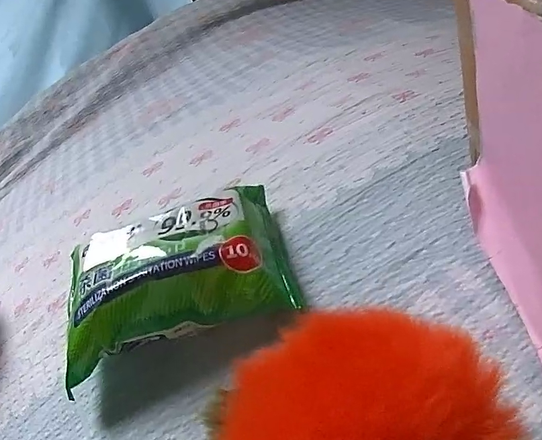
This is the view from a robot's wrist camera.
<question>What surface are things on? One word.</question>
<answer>Bed</answer>
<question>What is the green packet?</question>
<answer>It is a pack of sanitation wipes.</answer>
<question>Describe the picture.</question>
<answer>A green pack of wipes lies on a pale quilted cover with pink bows, with a fluffy orange object in front and a pink item at the right edge.</answer>
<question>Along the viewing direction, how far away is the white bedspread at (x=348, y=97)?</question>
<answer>0.256 m</answer>
